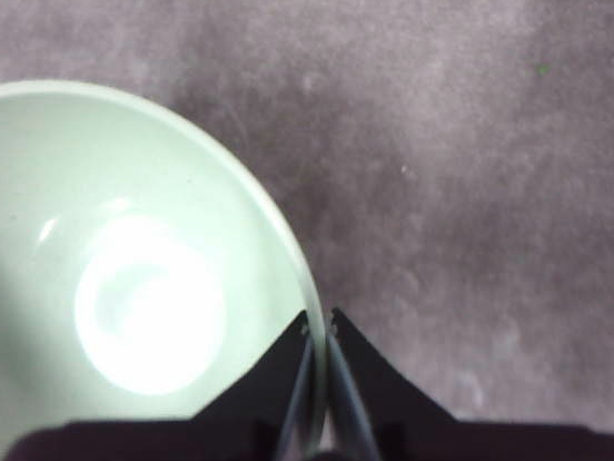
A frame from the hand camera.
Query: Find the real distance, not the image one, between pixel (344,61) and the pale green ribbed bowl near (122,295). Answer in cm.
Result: 11.5 centimeters
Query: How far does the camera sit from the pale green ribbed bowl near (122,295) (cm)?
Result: 16.9 centimeters
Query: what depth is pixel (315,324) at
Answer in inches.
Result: 4.5 inches
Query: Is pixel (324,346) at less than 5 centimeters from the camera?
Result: no
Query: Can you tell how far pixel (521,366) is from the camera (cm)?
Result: 15.7 centimeters
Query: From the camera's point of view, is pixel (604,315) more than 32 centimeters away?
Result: no
